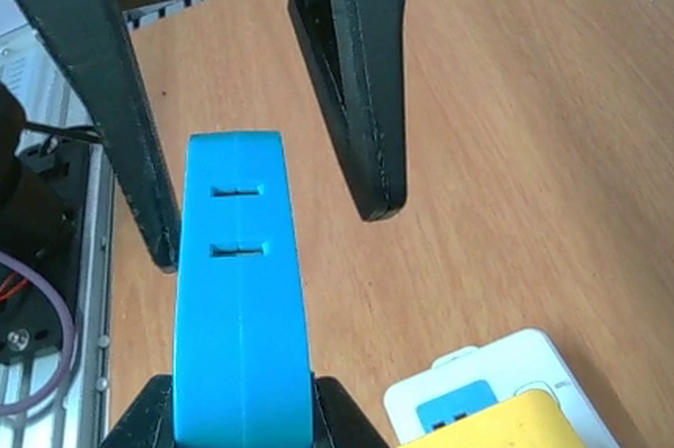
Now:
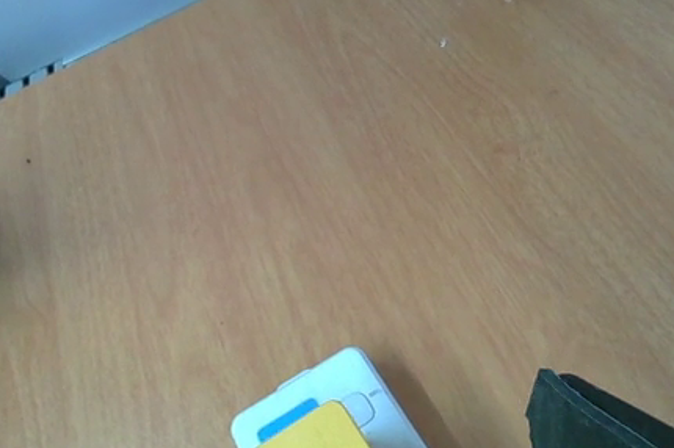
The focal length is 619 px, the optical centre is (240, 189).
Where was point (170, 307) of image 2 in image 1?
[311, 260]
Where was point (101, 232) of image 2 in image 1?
hidden
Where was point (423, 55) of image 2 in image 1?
[627, 8]
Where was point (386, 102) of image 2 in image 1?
[576, 59]
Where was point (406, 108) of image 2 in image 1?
[602, 68]
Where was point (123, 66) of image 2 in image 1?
[267, 2]
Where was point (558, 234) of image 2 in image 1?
out of view
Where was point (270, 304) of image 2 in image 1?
[426, 270]
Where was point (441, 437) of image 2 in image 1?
[632, 446]
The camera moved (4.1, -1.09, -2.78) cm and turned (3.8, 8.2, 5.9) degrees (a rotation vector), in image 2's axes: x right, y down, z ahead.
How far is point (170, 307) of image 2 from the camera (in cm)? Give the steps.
In image 1: (311, 260)
Lens distortion: small
Corrected for the turn = (311, 260) rotated by (-3.8, -8.2, -5.9) degrees = (232, 298)
Disparity in x = 232 - 170 = 62 px
Pixels from centre = 232 - 240 = -8 px
Depth = (focal length * move right - pixels from centre * move ahead) / disparity = (619 * 4.1 - (-8) * (-2.78)) / 62 = (2537.9 - 22.24) / 62 = 2515.66 / 62 = 40.6 cm
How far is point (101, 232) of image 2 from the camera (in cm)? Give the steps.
In image 1: hidden, so can't triangulate
Estimated depth ~ 46.3 cm
